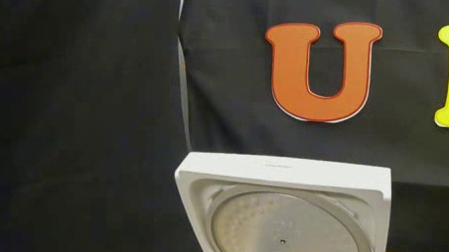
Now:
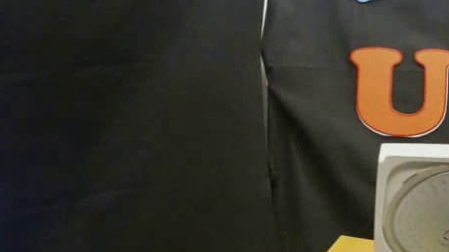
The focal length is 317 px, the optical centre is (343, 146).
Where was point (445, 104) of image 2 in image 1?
[368, 85]
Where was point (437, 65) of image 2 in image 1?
[359, 41]
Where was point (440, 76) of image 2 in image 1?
[362, 54]
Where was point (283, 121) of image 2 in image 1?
[201, 105]
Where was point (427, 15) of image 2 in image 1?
out of view
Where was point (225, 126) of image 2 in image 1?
[139, 116]
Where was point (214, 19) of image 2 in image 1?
[124, 8]
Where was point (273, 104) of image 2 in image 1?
[191, 88]
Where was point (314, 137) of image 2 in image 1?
[231, 123]
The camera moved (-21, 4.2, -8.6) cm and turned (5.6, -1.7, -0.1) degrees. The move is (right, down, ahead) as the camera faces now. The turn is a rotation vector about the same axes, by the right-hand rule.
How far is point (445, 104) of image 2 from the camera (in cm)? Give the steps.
Match in image 1: (368, 85)
Lens distortion: too large to triangulate
Depth by eye ≈ 88.5 cm
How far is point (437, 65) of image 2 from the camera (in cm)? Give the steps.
Match in image 1: (359, 41)
Lens distortion: too large to triangulate
Depth by eye ≈ 87.7 cm
